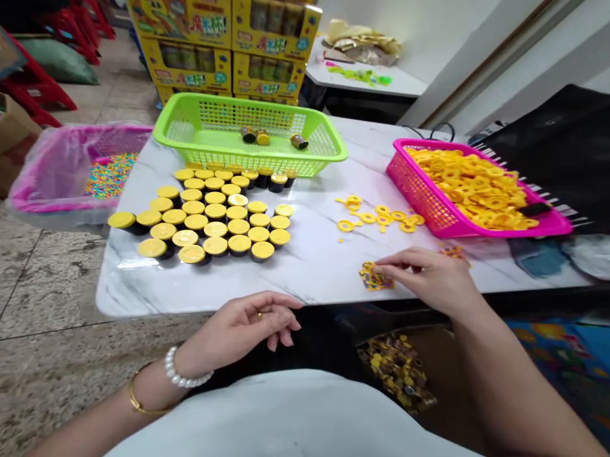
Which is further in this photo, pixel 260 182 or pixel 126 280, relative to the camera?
pixel 260 182

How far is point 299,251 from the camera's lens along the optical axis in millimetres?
332

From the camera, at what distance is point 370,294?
33.1 centimetres

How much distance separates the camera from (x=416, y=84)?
43.99 inches

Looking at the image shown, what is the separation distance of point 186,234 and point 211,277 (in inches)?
3.49

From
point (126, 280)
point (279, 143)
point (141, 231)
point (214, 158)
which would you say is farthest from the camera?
point (279, 143)

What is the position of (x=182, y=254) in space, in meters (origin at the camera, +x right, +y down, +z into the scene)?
(-0.156, 0.044, 0.233)

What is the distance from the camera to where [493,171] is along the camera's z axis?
511mm

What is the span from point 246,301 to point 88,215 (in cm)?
34.9

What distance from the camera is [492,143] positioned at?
57.3 cm

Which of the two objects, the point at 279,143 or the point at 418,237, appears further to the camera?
the point at 279,143

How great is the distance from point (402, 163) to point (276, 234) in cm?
39.5

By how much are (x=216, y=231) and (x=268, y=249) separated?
82 millimetres

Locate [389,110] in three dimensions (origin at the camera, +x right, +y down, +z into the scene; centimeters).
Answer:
(66.9, -127.0, 172.5)

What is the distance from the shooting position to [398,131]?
783 millimetres

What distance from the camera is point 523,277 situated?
0.470m

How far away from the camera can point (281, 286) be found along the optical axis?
0.957ft

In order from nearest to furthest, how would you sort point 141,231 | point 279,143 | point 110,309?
point 110,309 < point 141,231 < point 279,143

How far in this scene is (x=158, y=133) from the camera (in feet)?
0.937

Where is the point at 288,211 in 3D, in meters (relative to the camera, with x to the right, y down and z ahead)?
(-0.029, -0.037, 0.329)

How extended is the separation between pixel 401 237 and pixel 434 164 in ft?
0.828

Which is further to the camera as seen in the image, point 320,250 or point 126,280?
point 320,250

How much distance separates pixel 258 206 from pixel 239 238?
0.078 m
